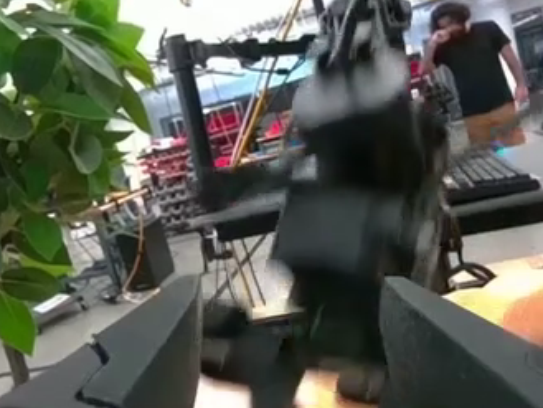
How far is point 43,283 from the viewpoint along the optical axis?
256 mm

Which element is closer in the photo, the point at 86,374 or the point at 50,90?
the point at 86,374

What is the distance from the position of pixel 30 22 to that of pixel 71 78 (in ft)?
0.09

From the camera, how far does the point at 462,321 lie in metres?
0.08

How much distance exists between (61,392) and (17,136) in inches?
7.22

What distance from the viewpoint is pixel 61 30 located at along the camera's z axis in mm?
234

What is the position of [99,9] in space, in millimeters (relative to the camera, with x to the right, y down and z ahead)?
(-83, -94, 254)

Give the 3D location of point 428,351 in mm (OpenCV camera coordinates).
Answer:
(24, 23, 85)

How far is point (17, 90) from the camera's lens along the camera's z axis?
0.23 metres

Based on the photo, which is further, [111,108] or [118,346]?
[111,108]

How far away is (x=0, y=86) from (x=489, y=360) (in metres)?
0.22

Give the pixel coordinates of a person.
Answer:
(474, 60)

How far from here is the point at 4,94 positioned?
22.5cm

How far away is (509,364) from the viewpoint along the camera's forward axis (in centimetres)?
7.0

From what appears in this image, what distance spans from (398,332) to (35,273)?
0.21 metres

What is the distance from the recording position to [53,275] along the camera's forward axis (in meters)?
0.26

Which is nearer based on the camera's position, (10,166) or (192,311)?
(192,311)

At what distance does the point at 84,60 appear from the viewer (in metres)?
0.23
